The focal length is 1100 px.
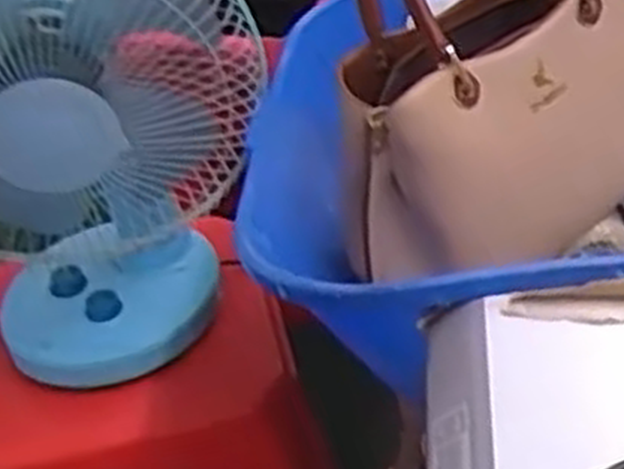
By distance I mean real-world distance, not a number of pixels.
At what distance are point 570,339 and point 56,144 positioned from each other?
1.462 ft

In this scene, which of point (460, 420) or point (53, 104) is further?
point (53, 104)

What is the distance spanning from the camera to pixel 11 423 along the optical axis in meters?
1.022

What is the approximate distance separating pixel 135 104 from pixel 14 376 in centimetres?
31.6

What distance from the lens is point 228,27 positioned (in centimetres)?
86.5

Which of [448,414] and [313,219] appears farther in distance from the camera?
[313,219]

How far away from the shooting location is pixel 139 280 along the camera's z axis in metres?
1.112

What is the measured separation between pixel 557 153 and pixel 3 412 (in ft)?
1.853

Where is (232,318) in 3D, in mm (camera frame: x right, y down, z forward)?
(-75, 79, 1062)

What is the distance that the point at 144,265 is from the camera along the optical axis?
3.617 feet

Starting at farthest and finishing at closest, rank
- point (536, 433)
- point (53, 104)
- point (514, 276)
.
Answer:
1. point (53, 104)
2. point (514, 276)
3. point (536, 433)

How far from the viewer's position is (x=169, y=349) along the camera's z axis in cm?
103.9

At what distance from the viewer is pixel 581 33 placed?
768 millimetres

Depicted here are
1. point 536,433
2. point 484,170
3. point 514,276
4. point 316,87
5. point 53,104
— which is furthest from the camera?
point 316,87

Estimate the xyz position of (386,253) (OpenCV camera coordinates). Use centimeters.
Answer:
(5.5, 1.4, 80.6)

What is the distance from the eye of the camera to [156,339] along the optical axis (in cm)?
103.8

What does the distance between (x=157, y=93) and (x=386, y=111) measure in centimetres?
23.3

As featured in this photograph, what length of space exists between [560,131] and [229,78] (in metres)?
0.269

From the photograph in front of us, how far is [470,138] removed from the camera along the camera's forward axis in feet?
2.453

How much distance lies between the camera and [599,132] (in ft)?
2.555

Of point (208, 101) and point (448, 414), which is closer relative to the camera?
point (448, 414)

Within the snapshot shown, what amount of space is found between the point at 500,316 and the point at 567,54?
0.747 feet

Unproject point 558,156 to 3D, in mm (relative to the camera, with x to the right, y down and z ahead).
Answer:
(176, -56, 774)
